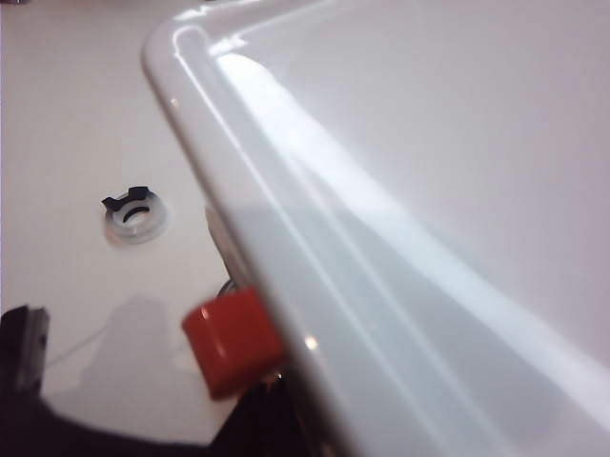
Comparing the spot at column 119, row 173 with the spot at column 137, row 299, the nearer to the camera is the spot at column 137, row 299.
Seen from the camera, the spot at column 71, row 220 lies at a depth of 39.5 cm.
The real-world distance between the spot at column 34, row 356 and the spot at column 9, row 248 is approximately 25.9 cm.
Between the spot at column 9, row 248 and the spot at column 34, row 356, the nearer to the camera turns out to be the spot at column 34, row 356.
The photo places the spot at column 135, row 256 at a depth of 36.5 cm.
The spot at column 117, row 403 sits 29.3 cm from the camera.
